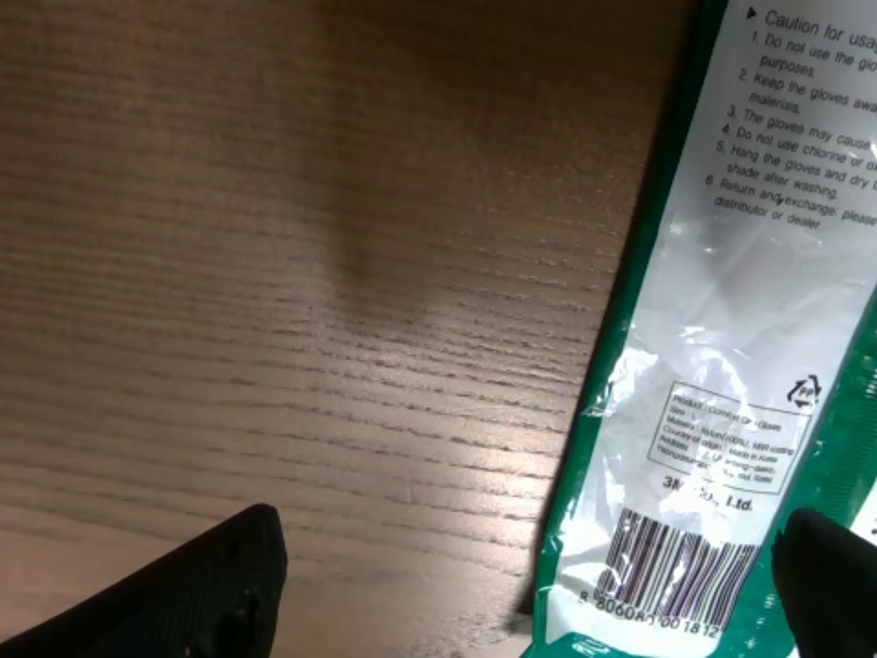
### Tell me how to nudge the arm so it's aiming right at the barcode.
right 0.039 meters, down 0.051 meters

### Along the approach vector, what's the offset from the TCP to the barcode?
0.038 meters

